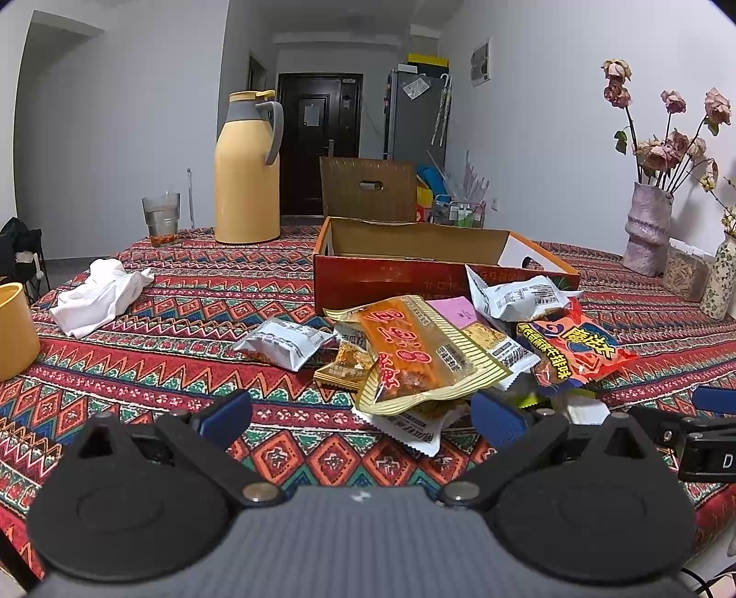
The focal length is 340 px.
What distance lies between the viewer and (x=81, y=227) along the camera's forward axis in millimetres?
2475

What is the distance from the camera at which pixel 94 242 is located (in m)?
2.56

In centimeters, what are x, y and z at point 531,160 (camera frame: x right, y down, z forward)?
(85.5, -74.3, 148.5)

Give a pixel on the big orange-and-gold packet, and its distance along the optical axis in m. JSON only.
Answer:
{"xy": [414, 359], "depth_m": 0.225}

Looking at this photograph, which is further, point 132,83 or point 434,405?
point 132,83

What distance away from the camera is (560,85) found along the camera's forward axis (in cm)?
111.4

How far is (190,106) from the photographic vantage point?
218.2 centimetres

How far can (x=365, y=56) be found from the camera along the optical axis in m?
3.79

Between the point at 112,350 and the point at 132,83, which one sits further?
the point at 132,83

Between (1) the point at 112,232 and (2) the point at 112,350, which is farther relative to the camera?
(1) the point at 112,232

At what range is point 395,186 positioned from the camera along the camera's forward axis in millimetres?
1283

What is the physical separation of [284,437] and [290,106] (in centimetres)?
496.4

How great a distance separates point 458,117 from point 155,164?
2.60 m

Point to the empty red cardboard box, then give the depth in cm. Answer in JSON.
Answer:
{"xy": [396, 276], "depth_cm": 35.5}

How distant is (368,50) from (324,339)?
493.4cm

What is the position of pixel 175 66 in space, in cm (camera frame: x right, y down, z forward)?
(-154.1, -198.4, 200.2)

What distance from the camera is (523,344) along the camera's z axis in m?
0.28

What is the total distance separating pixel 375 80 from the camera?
3.98 metres

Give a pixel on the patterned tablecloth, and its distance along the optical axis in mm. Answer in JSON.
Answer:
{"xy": [184, 331], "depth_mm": 326}

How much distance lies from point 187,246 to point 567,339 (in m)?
0.65
